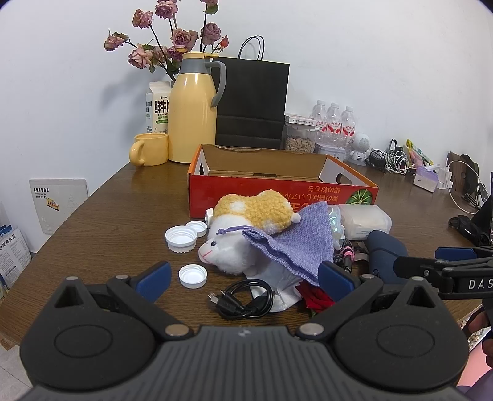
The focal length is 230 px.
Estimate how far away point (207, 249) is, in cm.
23.7
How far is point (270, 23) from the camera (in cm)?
65.2
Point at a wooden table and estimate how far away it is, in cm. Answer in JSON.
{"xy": [102, 216], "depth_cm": 33.0}
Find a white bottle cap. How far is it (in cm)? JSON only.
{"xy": [193, 276], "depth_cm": 23.2}
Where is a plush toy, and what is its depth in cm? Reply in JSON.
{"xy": [229, 250], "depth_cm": 22.8}
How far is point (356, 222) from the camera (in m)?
0.32
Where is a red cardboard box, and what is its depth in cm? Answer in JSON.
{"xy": [246, 184], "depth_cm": 33.0}
